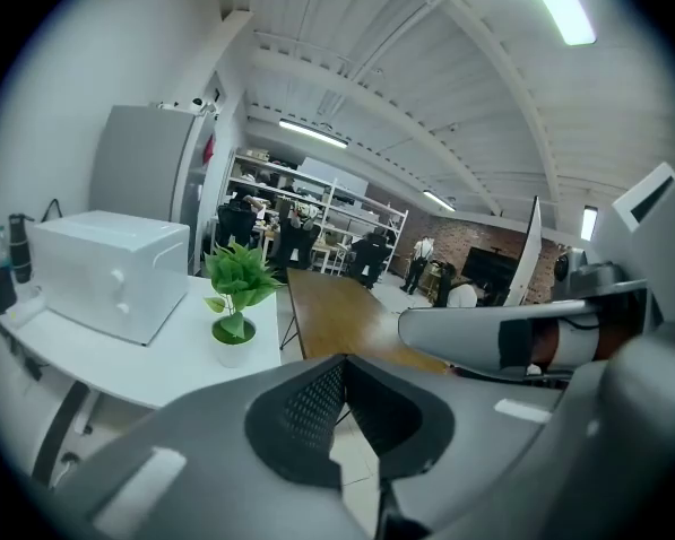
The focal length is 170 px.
i need the depth for the spot at (337, 290) 1.08 m
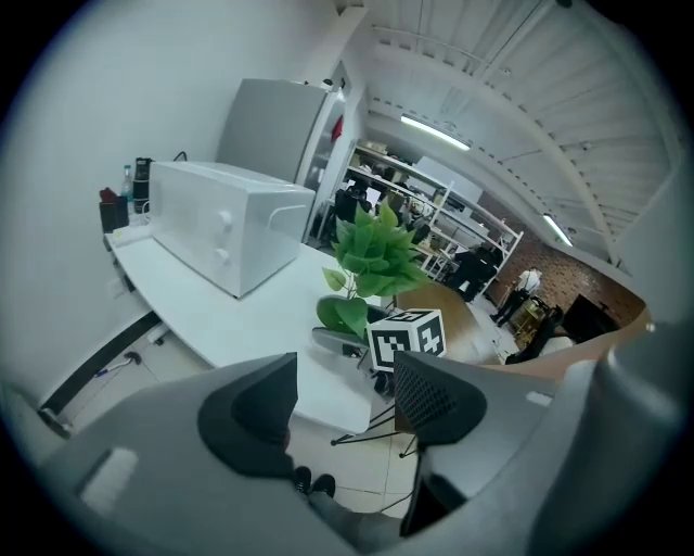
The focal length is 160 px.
i need the depth for the spot at (229, 275) 0.31 m
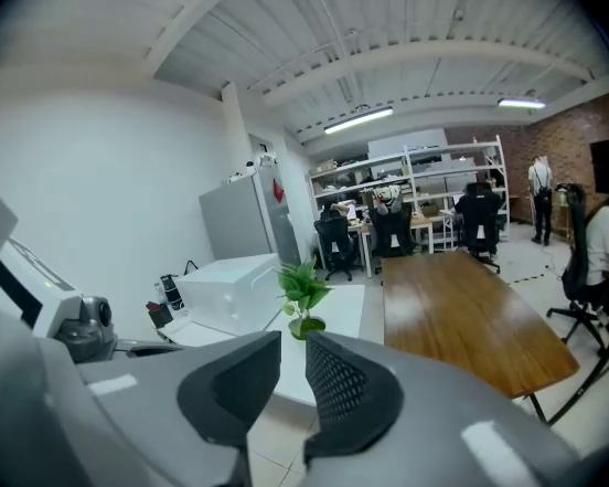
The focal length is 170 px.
i need the depth for the spot at (142, 184) 0.79 m
